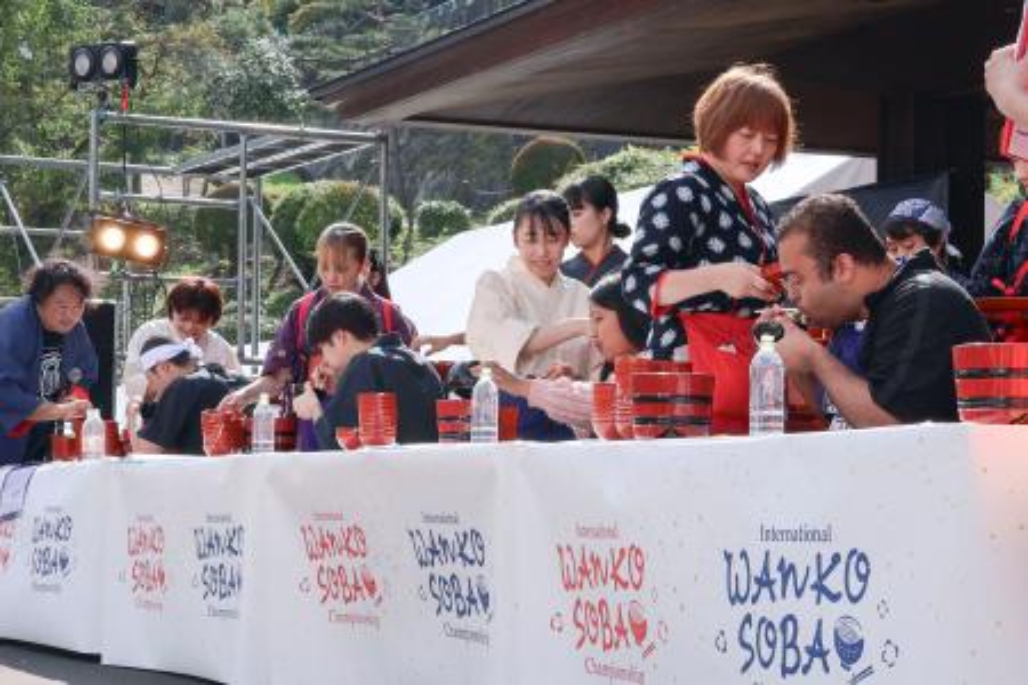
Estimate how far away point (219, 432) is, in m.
9.979
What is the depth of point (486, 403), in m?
7.678
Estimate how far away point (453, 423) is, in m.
8.123
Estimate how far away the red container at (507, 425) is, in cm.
819.5
